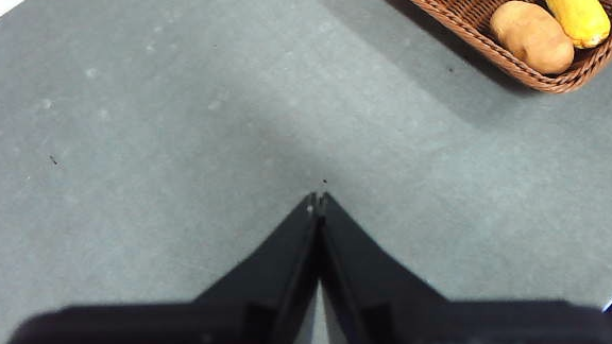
Determine whether the potato is narrower than 2.3 centimeters. Return a boolean.
False
Whats the length of the potato
9.1 centimeters
